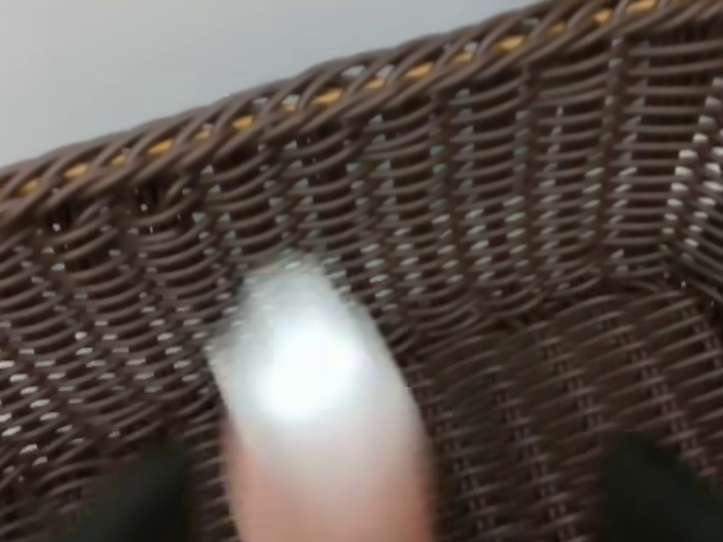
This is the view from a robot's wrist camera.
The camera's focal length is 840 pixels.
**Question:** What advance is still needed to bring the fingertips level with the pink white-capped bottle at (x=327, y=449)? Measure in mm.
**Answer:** 54 millimeters

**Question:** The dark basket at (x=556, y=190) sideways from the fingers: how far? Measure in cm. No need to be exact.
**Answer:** right: 5 centimeters

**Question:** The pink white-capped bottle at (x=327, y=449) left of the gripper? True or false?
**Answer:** true

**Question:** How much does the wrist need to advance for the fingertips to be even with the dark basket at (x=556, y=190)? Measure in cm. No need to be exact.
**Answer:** 13 centimeters

